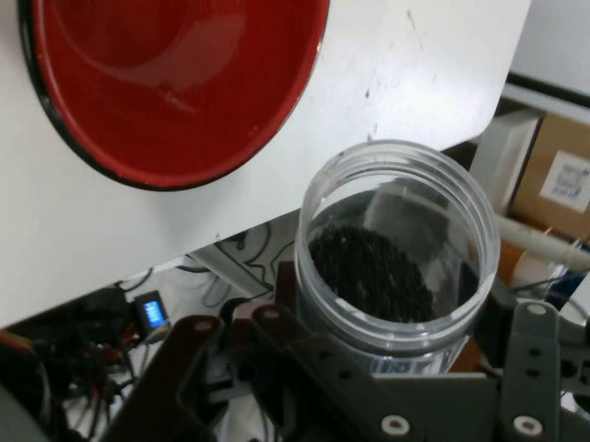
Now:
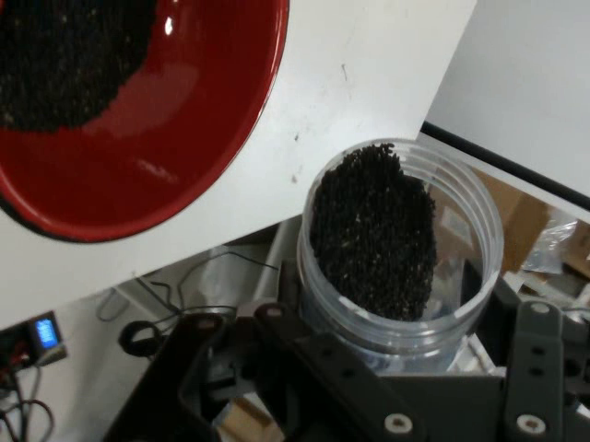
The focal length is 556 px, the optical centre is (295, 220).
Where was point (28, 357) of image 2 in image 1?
[138, 336]
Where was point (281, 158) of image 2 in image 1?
[352, 116]
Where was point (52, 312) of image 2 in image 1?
[157, 293]
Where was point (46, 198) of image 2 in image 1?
[113, 146]
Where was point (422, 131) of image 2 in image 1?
[509, 82]
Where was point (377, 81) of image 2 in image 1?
[450, 28]
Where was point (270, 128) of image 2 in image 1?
[337, 84]
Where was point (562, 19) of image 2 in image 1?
out of view
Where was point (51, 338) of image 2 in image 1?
[158, 318]
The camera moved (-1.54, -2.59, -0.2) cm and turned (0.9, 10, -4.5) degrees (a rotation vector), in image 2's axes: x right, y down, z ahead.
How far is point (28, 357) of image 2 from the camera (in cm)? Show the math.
Match in image 1: (138, 336)
Lens distortion: small
Corrected for the turn = (138, 336) rotated by (-0.9, -10, 4.5) degrees = (16, 336)
Shift in y = 336 - 357 = -21 px
Pixels from centre = 336 - 220 = 116 px
Depth = (focal length × move down - pixels from centre × move ahead) / shift = (556 × (-2.59) - 116 × (-0.2)) / (-21) = (-1440.04 - (-23.2)) / (-21) = -1416.84 / (-21) = 67.5 cm
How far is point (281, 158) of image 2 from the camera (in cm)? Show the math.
Match in image 1: (352, 116)
Lens distortion: small
Corrected for the turn = (352, 116) rotated by (-0.9, -10, 4.5) degrees = (262, 126)
Shift in y = 126 - 158 = -32 px
Pixels from centre = 126 - 220 = -94 px
Depth = (focal length × move down - pixels from centre × move ahead) / shift = (556 × (-2.59) - (-94) × (-0.2)) / (-32) = (-1440.04 - 18.8) / (-32) = -1458.84 / (-32) = 45.6 cm
